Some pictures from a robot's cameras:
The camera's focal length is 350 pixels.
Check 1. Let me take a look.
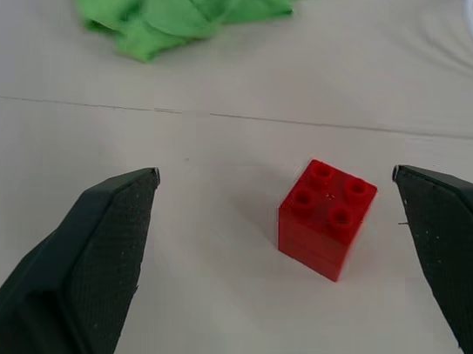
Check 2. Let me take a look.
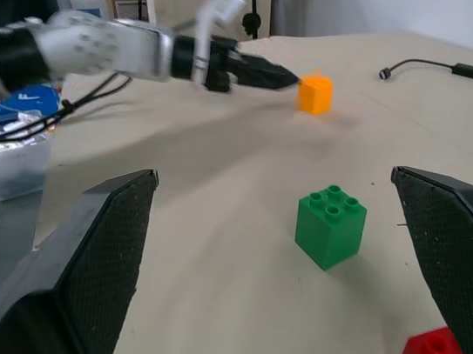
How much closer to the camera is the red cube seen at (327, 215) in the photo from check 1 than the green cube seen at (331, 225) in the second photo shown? 6.7 centimeters
